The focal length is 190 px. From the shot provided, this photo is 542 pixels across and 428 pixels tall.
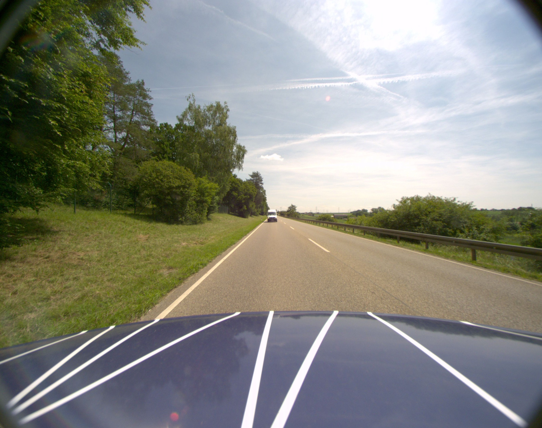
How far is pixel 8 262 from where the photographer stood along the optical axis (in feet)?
17.9

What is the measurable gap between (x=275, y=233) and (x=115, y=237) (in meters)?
10.6

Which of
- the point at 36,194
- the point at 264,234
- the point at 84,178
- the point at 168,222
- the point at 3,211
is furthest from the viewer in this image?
the point at 168,222

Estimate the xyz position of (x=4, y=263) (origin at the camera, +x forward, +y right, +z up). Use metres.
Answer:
(5.41, -7.61, -1.34)

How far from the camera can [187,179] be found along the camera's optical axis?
17.5 m

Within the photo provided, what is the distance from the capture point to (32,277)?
494 cm

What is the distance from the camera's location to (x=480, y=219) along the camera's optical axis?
12.0 m

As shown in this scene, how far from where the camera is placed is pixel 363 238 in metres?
13.5

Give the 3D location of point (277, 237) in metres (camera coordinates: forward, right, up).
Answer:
(13.74, 0.42, -1.51)

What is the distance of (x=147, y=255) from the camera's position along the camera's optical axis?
8.09 metres

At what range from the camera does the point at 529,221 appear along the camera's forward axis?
6791 mm

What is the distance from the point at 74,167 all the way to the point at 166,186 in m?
8.77

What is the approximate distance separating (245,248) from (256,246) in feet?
2.25

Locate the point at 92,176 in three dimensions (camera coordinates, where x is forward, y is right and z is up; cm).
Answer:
(843, -796, 177)

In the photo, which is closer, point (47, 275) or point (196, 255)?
point (47, 275)

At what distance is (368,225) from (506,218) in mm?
7995

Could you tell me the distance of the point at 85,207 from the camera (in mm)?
18575

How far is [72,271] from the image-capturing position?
5567 mm

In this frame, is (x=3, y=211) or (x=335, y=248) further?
(x=335, y=248)

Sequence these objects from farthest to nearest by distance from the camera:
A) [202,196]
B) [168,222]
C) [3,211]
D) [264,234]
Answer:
[202,196] → [168,222] → [264,234] → [3,211]

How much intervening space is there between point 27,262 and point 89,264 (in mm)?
1395

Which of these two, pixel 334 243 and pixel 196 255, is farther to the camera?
pixel 334 243

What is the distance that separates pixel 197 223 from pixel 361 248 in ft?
55.8
